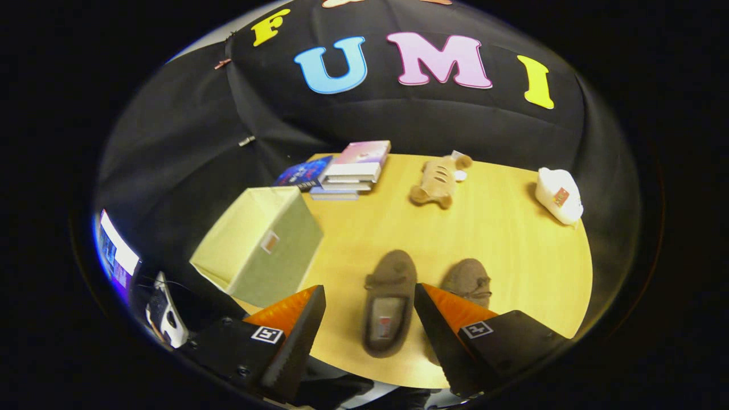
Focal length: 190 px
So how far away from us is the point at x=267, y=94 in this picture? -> 0.715 metres.
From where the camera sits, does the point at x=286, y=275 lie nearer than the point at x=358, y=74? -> Yes.
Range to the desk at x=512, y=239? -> 0.341 metres.
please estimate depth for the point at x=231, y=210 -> 0.385 metres.
